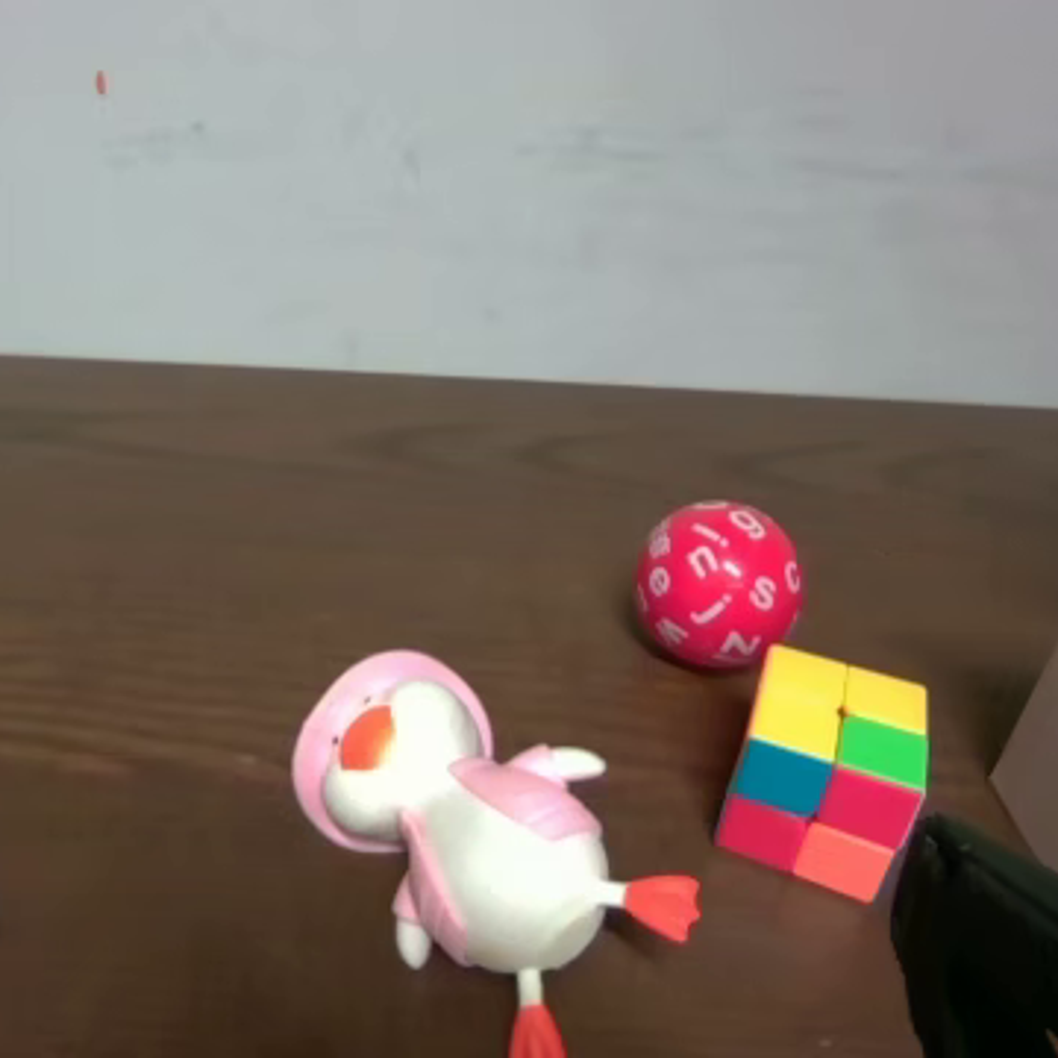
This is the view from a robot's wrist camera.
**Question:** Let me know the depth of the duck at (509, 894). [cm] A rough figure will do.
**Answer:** The camera is 24 cm from the duck at (509, 894).

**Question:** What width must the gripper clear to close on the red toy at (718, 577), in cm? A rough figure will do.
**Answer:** Approximately 6 cm.

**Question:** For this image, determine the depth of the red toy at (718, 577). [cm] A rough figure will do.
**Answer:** I'd estimate 34 cm.

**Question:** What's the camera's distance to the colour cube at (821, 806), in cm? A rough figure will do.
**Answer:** Its depth is about 28 cm.

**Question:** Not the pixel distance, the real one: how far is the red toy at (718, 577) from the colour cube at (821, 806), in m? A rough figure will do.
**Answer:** Around 0.09 m, point to point.

